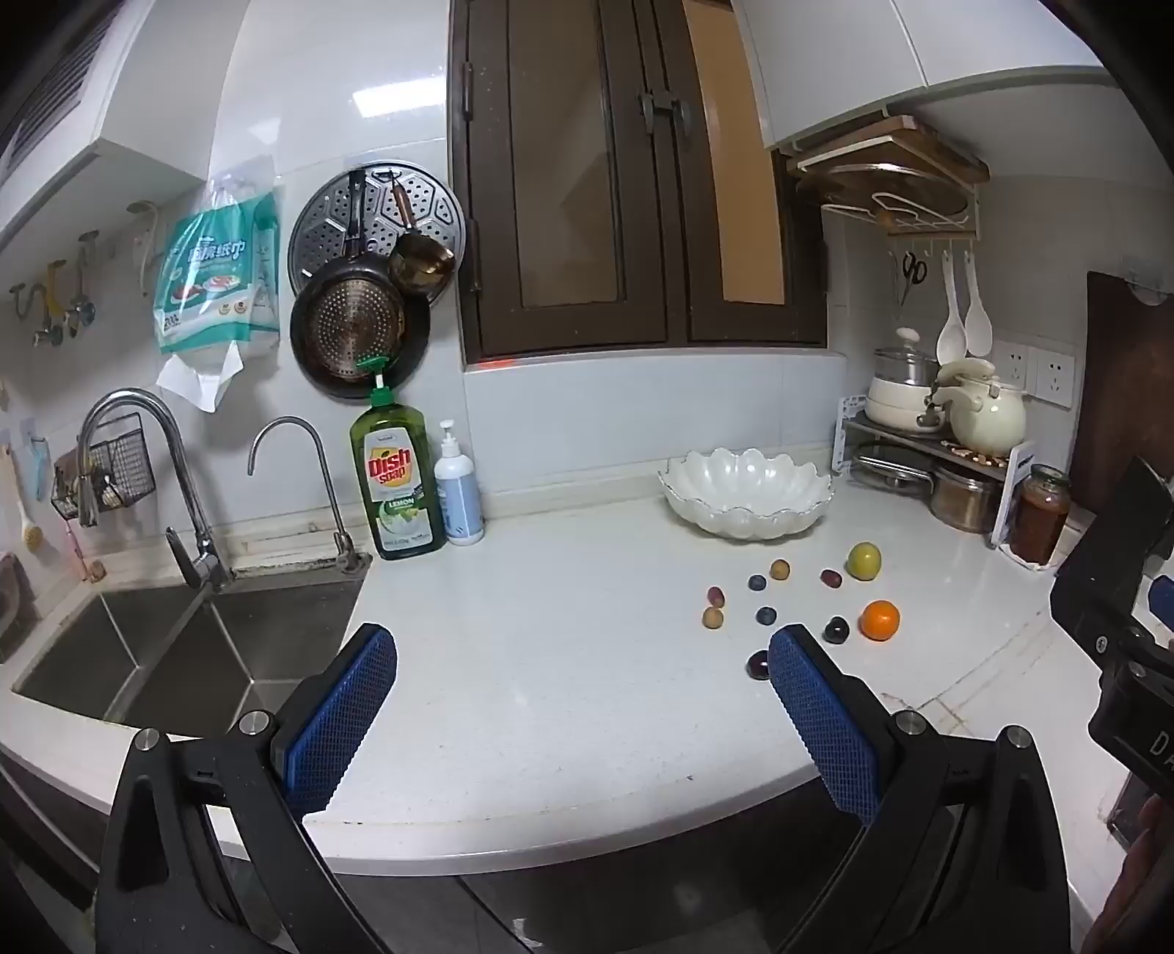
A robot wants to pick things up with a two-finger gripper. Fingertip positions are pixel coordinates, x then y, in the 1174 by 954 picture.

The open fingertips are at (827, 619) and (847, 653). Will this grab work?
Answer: Yes

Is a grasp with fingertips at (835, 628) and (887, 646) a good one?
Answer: No

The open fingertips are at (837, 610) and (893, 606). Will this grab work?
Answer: No

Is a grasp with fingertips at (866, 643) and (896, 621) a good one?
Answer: Yes

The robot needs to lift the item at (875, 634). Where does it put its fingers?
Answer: [[847, 630], [905, 625]]

